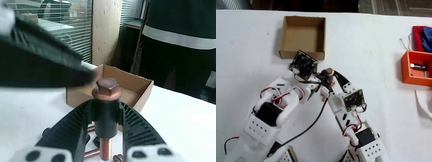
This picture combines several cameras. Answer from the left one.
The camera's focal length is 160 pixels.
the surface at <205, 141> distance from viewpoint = 31.4 cm
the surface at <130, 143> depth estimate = 8.4 cm
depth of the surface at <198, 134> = 32.9 cm
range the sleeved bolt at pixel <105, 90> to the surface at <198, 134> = 30.8 cm
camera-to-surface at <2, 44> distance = 7.3 cm
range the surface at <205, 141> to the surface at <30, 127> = 34.4 cm
